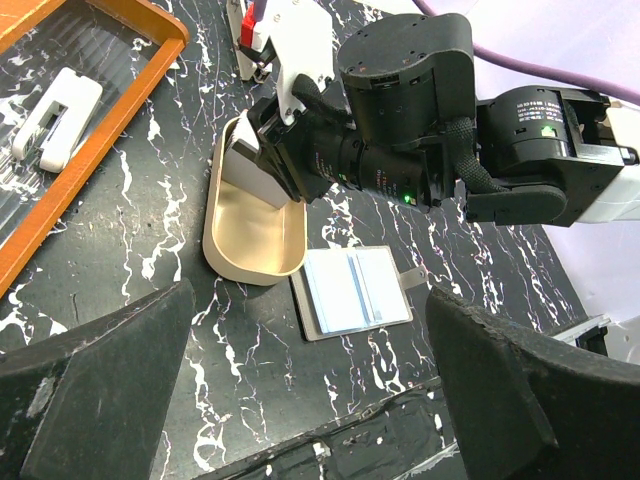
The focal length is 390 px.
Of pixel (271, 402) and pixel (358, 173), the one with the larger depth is pixel (271, 402).
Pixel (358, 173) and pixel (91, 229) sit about 24.7 cm from each other.
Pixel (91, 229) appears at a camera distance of 35.2 cm.
